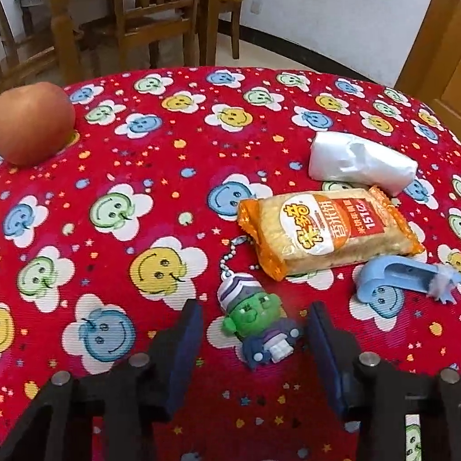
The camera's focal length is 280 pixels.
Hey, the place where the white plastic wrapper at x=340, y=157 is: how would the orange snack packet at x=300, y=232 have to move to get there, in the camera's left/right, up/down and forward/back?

1.3in right, 1.9in up and 1.4in forward.

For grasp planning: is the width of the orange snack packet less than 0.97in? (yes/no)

No.

